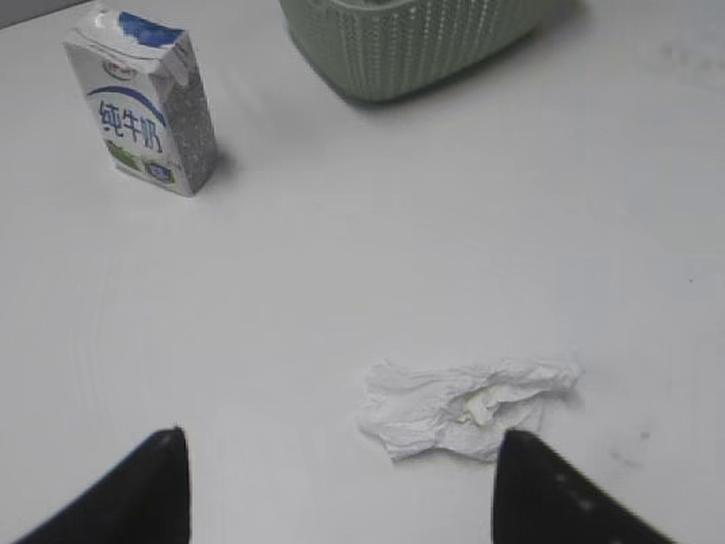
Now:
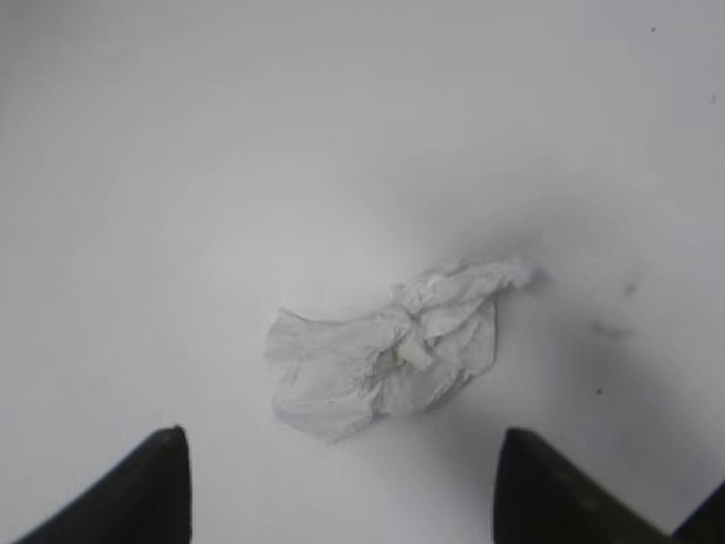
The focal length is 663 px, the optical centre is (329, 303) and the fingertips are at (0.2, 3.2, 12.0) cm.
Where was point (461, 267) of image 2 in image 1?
[529, 358]
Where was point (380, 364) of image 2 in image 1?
[452, 406]
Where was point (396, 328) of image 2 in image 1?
[473, 381]
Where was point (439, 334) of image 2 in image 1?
[503, 401]
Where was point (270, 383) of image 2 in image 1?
[359, 407]
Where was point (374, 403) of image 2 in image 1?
[438, 435]
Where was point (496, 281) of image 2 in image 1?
[554, 372]
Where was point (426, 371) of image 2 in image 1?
[484, 428]
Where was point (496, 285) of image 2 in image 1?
[554, 375]
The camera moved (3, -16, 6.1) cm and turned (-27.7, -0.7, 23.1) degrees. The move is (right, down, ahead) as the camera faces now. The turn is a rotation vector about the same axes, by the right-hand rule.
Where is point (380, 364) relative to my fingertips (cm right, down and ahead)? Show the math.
Match in image 1: (452, 406)
Lens distortion: small
Corrected for the turn = (452, 406) rotated by (27.7, 0.7, -23.1) degrees = (433, 21)
Disparity in y = 21 - 364 = -343 px
Pixels from centre = 21 - 303 = -282 px
Depth = (focal length × move down - pixels from centre × move ahead) / disparity = (663 × (-16) - (-282) × 6.1) / (-343) = (-10608 - (-1720.2)) / (-343) = -8887.8 / (-343) = 25.9 cm
Right of the camera = (x - centre x) × depth / focal length = (380 - 329) × 25.9 / 663 = 2.0 cm
Down from the camera = (y - centre y) × depth / focal length = (364 - 303) × 25.9 / 663 = 2.4 cm
From the fingertips = (right, down, depth) - fingertips = (2.0, 2.4, 25.9) - (0.2, 3.2, 12.0) = (1.8, -0.8, 13.9) cm
Between the fingers? no
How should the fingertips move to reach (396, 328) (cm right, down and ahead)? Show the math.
Match in image 1: (473, 381)
Lens distortion: small
Corrected for the turn = (473, 381) rotated by (27.7, 0.7, -23.1) degrees = (446, -16)
Disparity in y = -16 - 328 = -344 px
Pixels from centre = -16 - 303 = -319 px
Depth = (focal length × move down - pixels from centre × move ahead) / disparity = (663 × (-16) - (-319) × 6.1) / (-344) = (-10608 - (-1945.9)) / (-344) = -8662.1 / (-344) = 25.2 cm
Right of the camera = (x - centre x) × depth / focal length = (396 - 329) × 25.2 / 663 = 2.5 cm
Down from the camera = (y - centre y) × depth / focal length = (328 - 303) × 25.2 / 663 = 1.0 cm
From the fingertips = (right, down, depth) - fingertips = (2.5, 1.0, 25.2) - (0.2, 3.2, 12.0) = (2.3, -2.2, 13.2) cm
Between the fingers? no
